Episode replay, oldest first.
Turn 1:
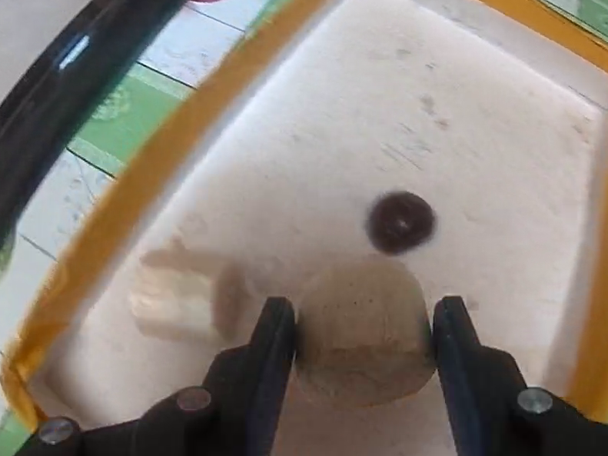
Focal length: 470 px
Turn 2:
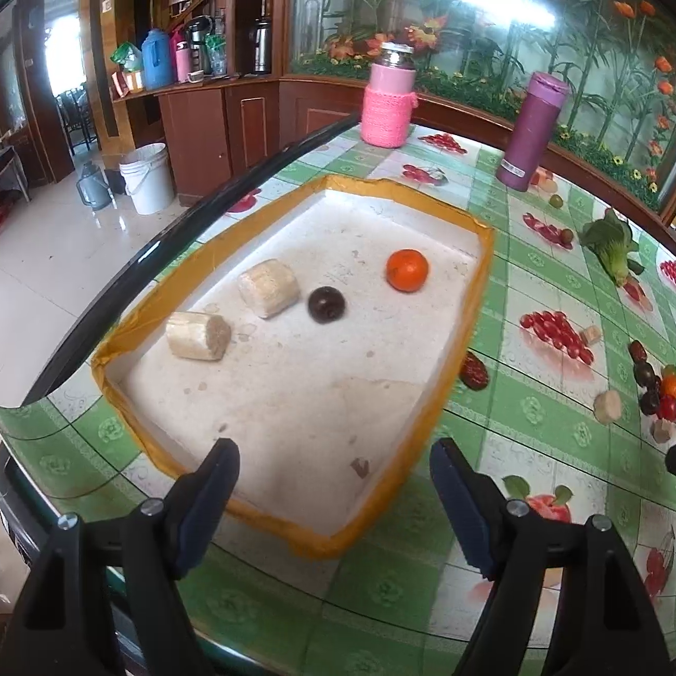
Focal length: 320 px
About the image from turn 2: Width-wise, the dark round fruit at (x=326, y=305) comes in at 27 mm.
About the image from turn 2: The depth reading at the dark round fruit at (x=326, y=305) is 218 mm.
